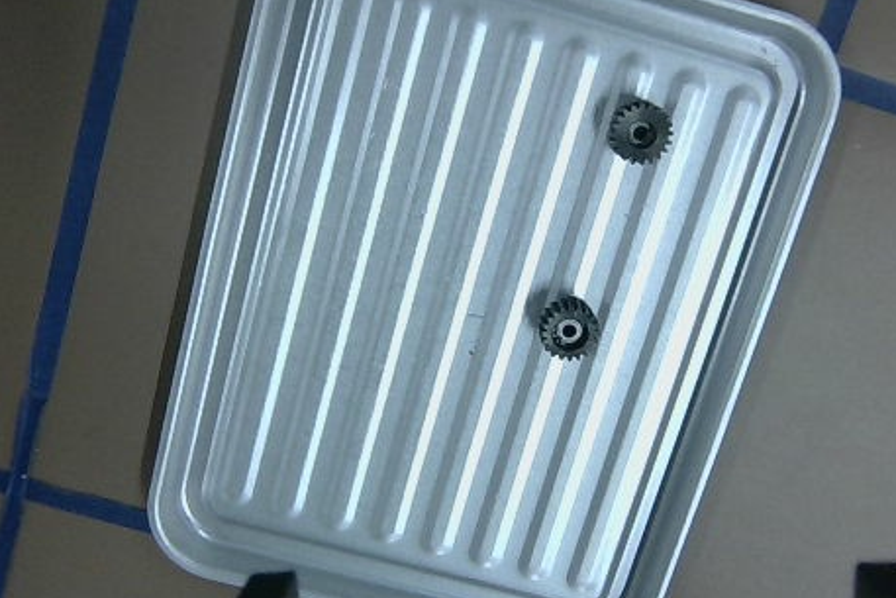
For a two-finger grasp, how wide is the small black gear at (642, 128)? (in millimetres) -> Approximately 21 millimetres
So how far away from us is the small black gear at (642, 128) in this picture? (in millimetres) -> Approximately 317 millimetres
